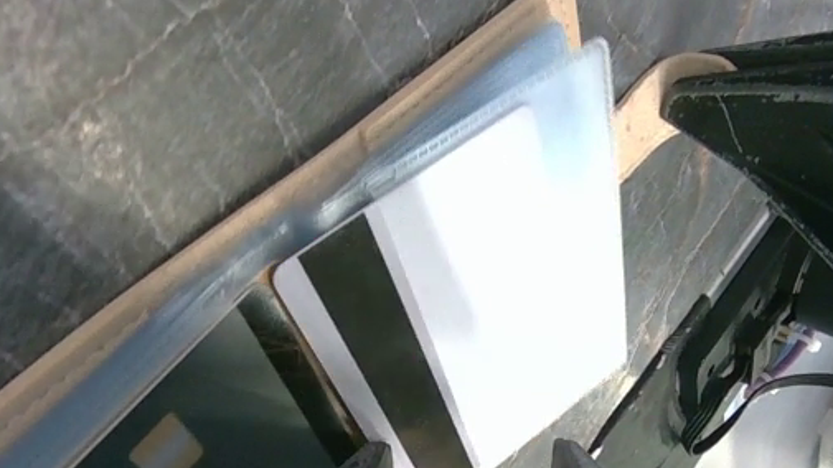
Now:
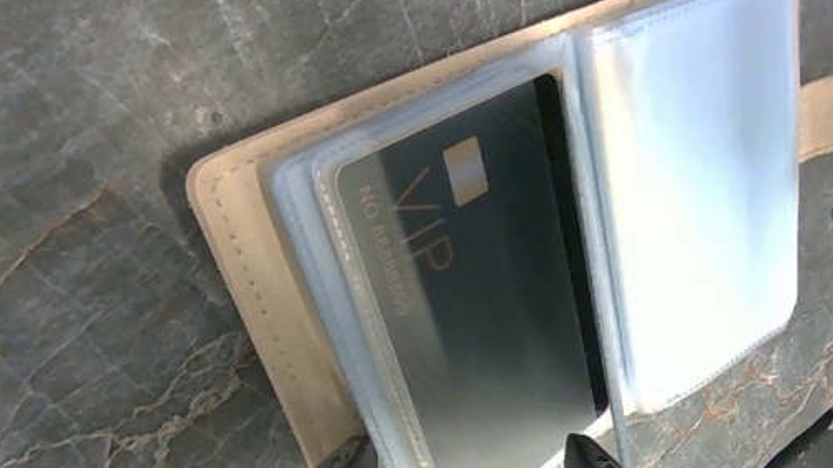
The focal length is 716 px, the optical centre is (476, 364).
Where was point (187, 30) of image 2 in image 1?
out of view
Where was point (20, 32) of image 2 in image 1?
out of view
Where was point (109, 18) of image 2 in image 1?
out of view
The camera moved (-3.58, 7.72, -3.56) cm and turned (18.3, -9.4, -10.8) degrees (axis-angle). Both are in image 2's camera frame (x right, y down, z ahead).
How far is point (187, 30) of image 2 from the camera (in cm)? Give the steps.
Match in image 1: out of view, so can't triangulate
Estimated depth ≈ 11.0 cm
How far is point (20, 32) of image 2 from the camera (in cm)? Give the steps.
Match in image 1: out of view, so can't triangulate
Estimated depth ≈ 9.8 cm
